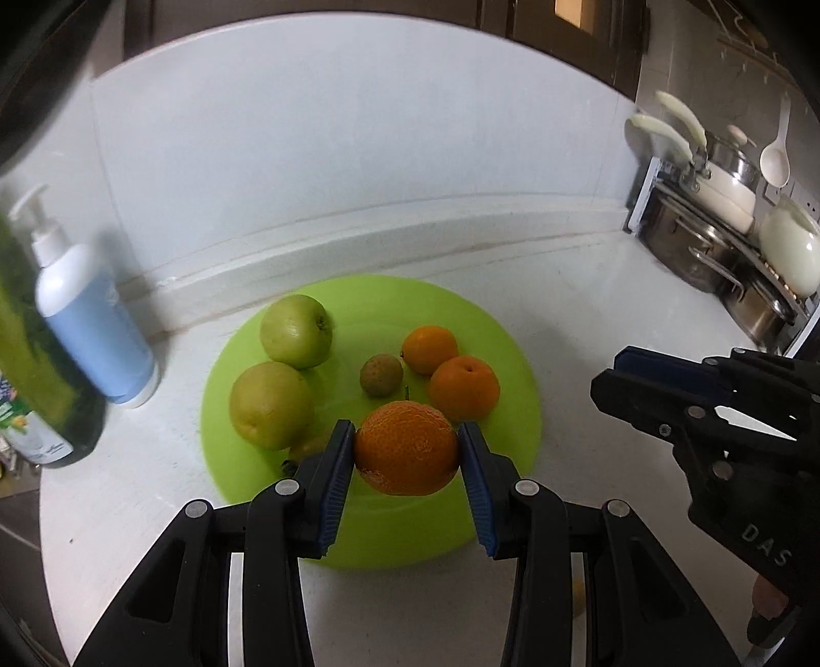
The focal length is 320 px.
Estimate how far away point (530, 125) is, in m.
0.267
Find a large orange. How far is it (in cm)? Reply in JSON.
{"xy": [406, 448], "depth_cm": 10.2}
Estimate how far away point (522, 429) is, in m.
0.179
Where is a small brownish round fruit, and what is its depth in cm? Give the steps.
Pixel: (381, 376)
Edge pixels: (381, 399), (382, 353)
Apparent size = sqrt((382 - 381)^2 + (399 - 353)^2) = 46 px
Physical size ≈ 2.9 cm
Depth = focal length * physical size / apparent size = 320 * 2.9 / 46 = 20.2 cm
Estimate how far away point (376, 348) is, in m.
0.233
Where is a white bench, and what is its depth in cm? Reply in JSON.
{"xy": [590, 308], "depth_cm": 29.3}
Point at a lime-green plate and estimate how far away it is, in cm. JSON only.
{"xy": [508, 359], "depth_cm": 21.4}
